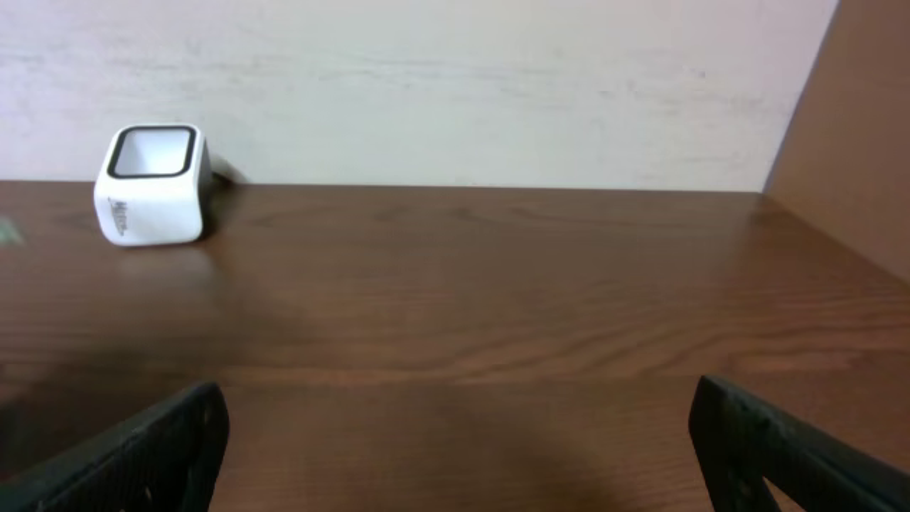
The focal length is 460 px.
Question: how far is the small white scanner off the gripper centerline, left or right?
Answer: Left by 27.9 centimeters.

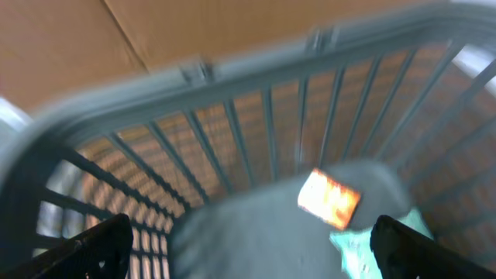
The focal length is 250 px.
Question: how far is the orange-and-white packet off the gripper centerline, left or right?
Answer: Right by 11.1 centimeters.

